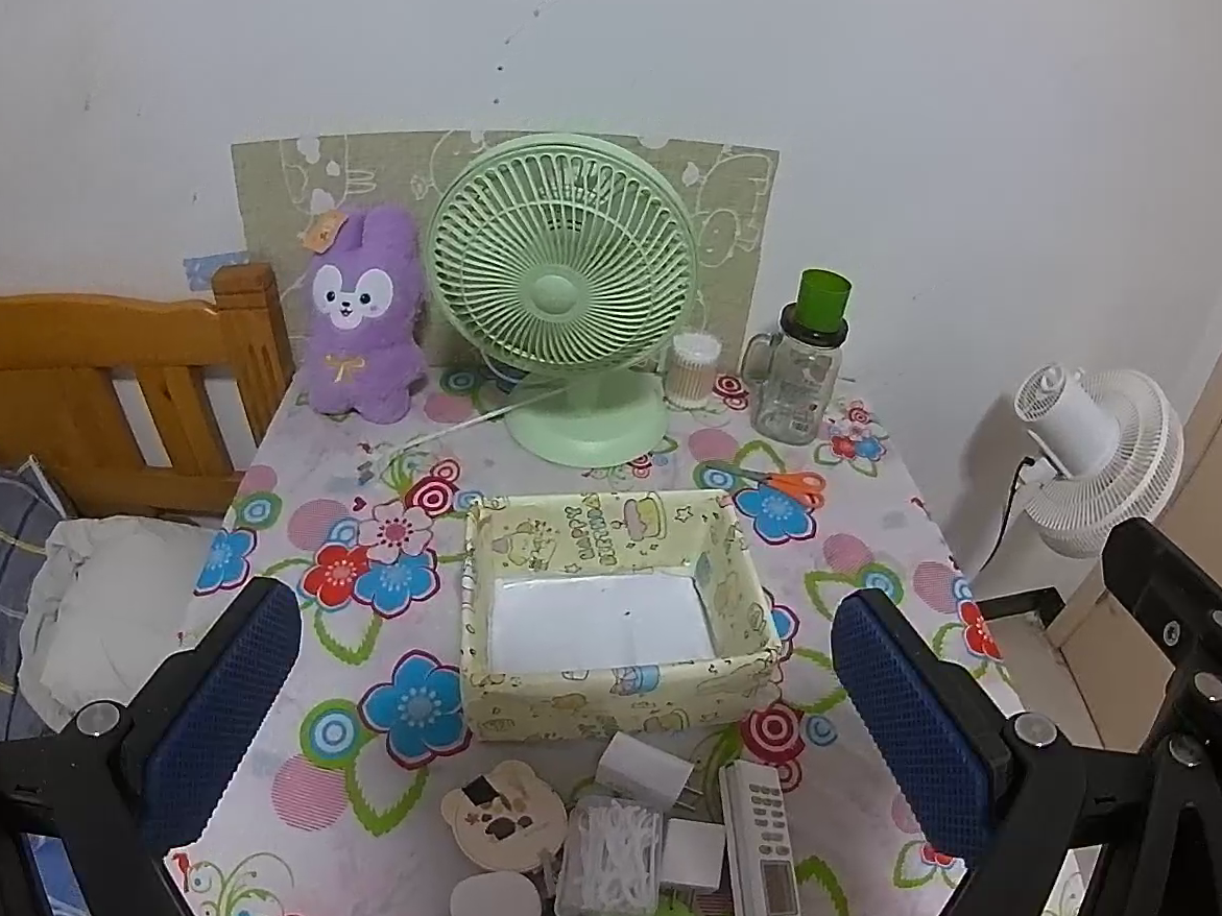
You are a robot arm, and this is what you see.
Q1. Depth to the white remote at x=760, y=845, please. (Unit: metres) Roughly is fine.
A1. 0.31

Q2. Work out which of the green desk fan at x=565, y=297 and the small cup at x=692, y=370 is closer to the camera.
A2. green desk fan

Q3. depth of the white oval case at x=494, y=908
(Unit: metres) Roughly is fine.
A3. 0.30

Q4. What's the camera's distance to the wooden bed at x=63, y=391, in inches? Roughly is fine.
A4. 29

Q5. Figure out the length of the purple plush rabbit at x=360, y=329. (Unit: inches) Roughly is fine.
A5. 9

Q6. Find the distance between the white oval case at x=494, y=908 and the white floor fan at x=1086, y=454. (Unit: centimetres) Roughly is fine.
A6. 87

